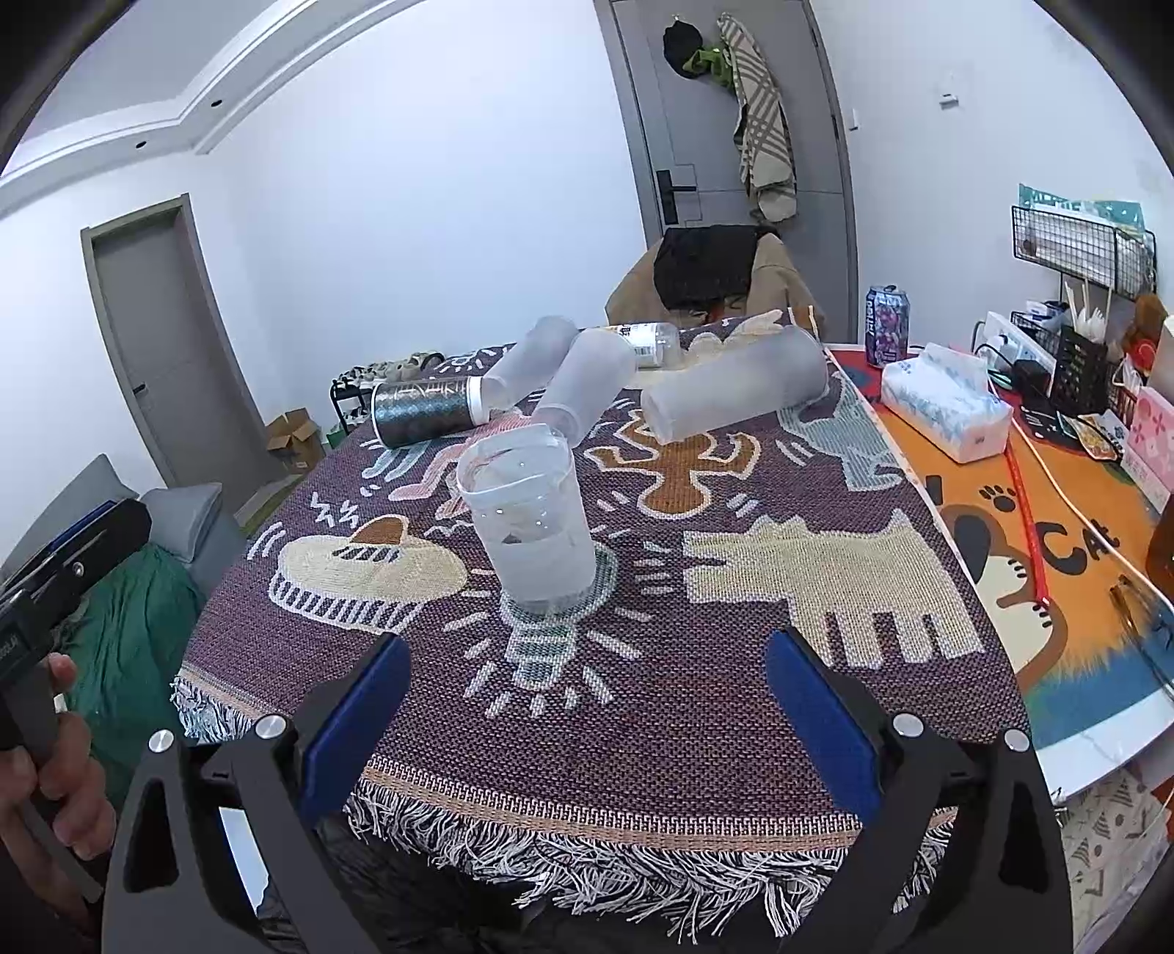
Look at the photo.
How long is the frosted cup located at x=527, y=518 in actual size (mm)? No need to be exact. Just the number. -> 112
Does the frosted cup located at x=527, y=518 fit in 100 mm of space side to side? Reply YES or NO. -> YES
From where the camera stands, is the drink can located at x=886, y=306 or the frosted cup located at x=527, y=518 closer? -> frosted cup
